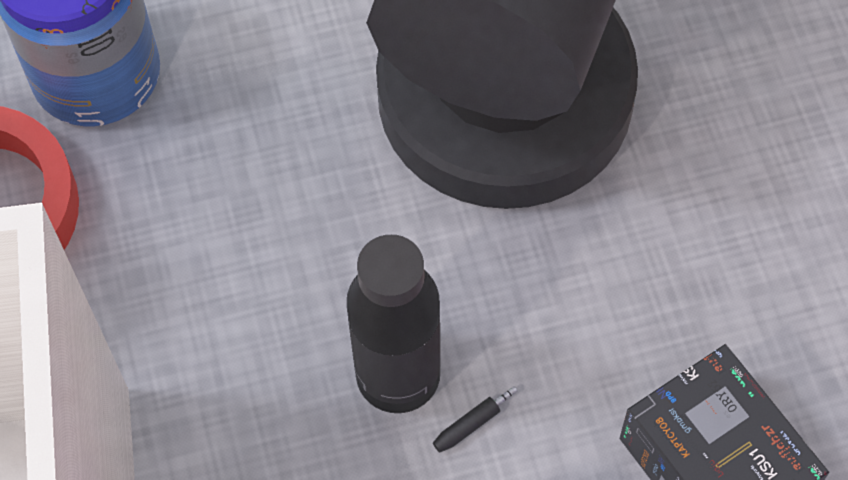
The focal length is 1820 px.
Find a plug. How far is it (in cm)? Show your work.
Position in the image: (471, 421)
Edges: (435, 448), (515, 388)
Size in pixels = sqrt((515 - 435)^2 + (448 - 388)^2) = 100 px
Actual size ≈ 5.2 cm
Distance from the camera = focal length * actual size / size in pixels = 1820 * 5.2 / 100 = 94.6 cm
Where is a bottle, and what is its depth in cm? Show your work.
Position in the image: (394, 325)
Edges: (349, 324), (439, 323)
Size in pixels = sqrt((439 - 349)^2 + (324 - 323)^2) = 90 px
Actual size ≈ 4.2 cm
Distance from the camera = focal length * actual size / size in pixels = 1820 * 4.2 / 90 = 84.9 cm
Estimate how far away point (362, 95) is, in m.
1.004
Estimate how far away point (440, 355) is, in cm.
91.0
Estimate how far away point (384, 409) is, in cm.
92.4
